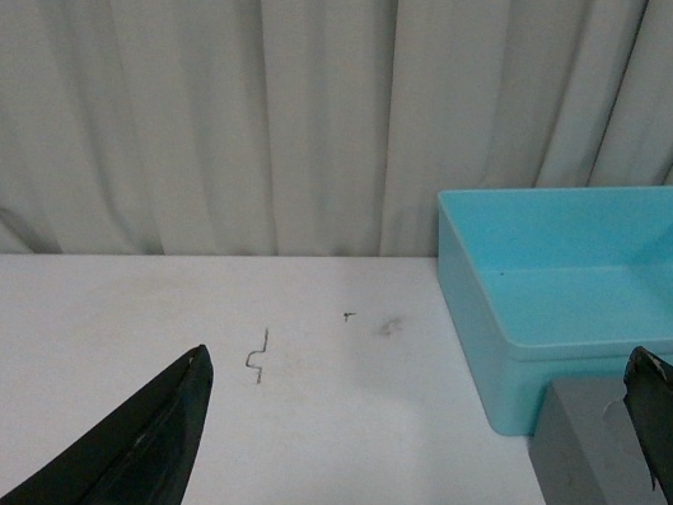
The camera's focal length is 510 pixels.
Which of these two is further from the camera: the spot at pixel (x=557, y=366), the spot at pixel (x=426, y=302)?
spot at pixel (x=426, y=302)
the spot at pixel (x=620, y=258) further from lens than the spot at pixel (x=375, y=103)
yes
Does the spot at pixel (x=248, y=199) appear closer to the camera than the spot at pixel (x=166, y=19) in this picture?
no
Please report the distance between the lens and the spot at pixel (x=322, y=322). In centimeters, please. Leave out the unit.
51.0
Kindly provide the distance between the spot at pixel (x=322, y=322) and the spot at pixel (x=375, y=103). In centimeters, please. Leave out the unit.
22.2
